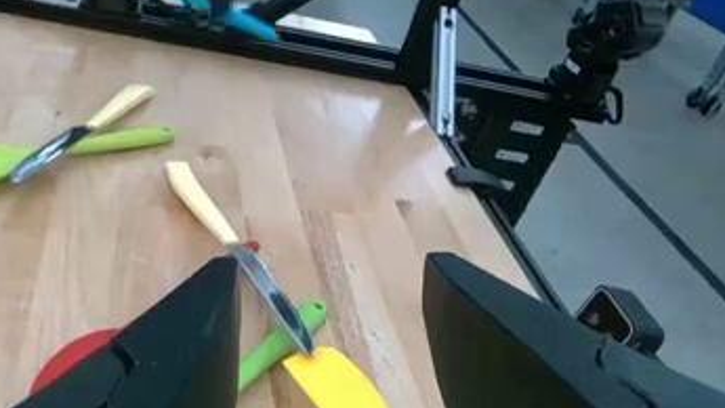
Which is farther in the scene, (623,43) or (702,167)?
(702,167)

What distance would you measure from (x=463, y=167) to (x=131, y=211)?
346mm

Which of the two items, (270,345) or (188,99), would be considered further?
(188,99)

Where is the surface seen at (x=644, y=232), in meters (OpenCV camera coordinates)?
(1.038, 0.100, 2.732)

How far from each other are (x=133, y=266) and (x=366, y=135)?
325mm

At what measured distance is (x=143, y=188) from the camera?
504 mm

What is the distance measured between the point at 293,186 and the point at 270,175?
0.023 m

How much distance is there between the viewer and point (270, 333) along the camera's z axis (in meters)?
0.427

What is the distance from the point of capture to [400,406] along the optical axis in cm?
41.9

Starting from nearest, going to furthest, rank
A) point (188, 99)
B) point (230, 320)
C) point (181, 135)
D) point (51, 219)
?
1. point (230, 320)
2. point (51, 219)
3. point (181, 135)
4. point (188, 99)

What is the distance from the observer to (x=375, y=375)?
17.01 inches

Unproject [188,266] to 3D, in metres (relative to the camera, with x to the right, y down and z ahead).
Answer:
(-0.118, 0.042, 0.452)

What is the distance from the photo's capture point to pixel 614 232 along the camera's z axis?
2657mm

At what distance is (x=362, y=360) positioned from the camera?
0.438 metres

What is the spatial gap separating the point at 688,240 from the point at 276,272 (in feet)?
8.700

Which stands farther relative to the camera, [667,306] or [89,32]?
[667,306]

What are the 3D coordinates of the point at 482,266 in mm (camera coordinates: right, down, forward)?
(94, 49, 574)

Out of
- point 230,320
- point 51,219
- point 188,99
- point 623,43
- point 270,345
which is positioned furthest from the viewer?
point 623,43

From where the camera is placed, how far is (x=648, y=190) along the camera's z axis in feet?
10.094

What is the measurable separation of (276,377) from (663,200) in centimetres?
291.6

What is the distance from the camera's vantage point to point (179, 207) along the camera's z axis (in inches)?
19.67

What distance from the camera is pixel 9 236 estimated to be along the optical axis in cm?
41.4

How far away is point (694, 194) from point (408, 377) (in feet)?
10.123
